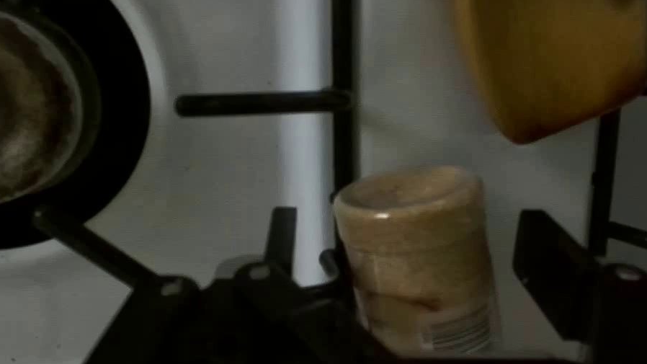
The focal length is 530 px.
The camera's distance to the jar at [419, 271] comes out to 145 millimeters.
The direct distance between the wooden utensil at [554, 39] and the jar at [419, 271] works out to 94 millimeters.
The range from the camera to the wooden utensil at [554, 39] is 178 millimeters.
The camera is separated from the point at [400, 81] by 179 millimeters.
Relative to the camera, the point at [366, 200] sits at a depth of 158 millimeters.
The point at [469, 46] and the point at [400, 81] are 25 millimeters apart.
